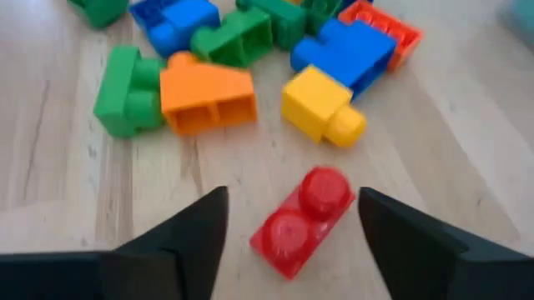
Question: Suppose a fan blew on the long blue plastic brick near (169,19) from the side that faces the centre of the picture. Which way would it get pushed, right or left?
Answer: Left

Question: From the camera's view, which side of the gripper is the green brick near (127,111) not on, left or right?
Answer: Right

Question: On a slide of this picture viewed from its reverse side, which way from the long blue plastic brick near (169,19) is the yellow brick near (318,109), left or right?
Answer: Left

Question: In image terms, which way, left or right, should the gripper shift to go from the green brick near (127,111) over to the orange brick near (209,97)?
Answer: Right

Question: If a scanner read the photo column by column starting from the left, which would it reach first: the yellow brick near (318,109) or the orange brick near (209,97)?
Answer: The orange brick

